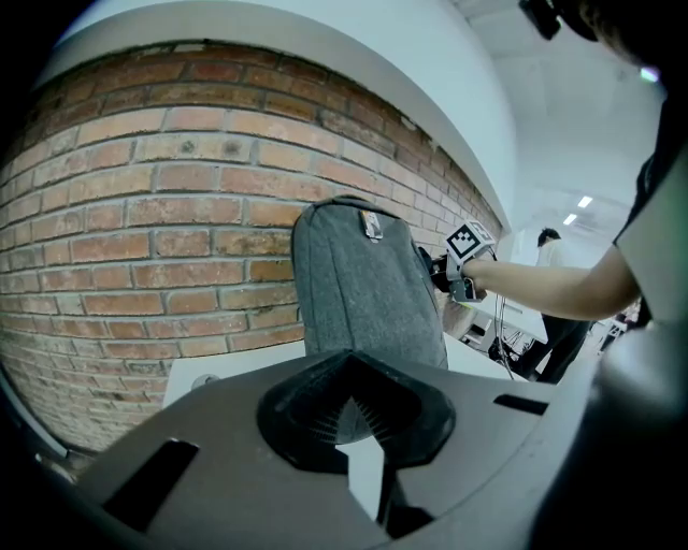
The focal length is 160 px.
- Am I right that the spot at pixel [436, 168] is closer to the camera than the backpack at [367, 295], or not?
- no
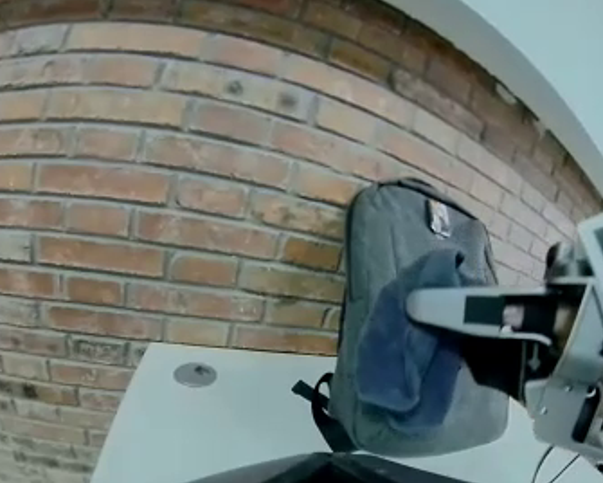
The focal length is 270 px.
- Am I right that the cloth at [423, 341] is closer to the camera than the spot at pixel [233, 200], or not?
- yes
